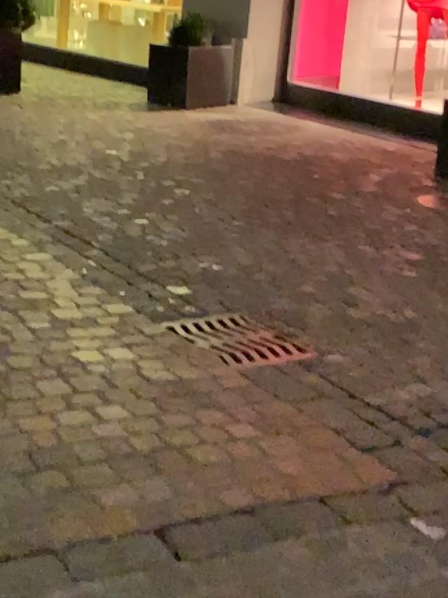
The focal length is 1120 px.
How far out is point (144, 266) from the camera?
486 centimetres

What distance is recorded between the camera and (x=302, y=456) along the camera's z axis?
10.4 ft

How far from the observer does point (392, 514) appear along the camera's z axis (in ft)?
9.41

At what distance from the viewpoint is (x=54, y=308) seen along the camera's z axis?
418 centimetres

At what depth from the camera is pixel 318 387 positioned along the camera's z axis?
3.69 meters

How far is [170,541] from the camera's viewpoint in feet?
8.62

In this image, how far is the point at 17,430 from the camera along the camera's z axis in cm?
311

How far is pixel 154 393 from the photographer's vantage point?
3500mm

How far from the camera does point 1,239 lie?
497 centimetres
